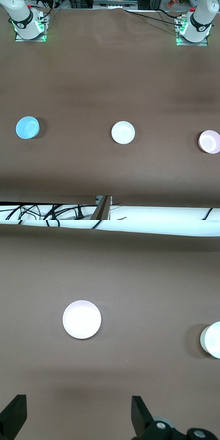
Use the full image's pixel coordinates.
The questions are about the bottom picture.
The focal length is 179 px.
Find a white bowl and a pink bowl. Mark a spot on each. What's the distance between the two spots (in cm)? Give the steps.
White bowl: at (219, 340), depth ~ 58.4 cm
Pink bowl: at (82, 319), depth ~ 58.5 cm
Difference across the image ~ 46.1 cm
Depth difference = 58.5 - 58.4 = 0.1 cm
Distance = sqrt(difference across the image**2 + depth difference**2) = sqrt(46.1**2 + 0.1**2) = 46.1 cm
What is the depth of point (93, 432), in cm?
58.5
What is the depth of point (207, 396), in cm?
59.1
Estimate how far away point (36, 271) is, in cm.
58.8
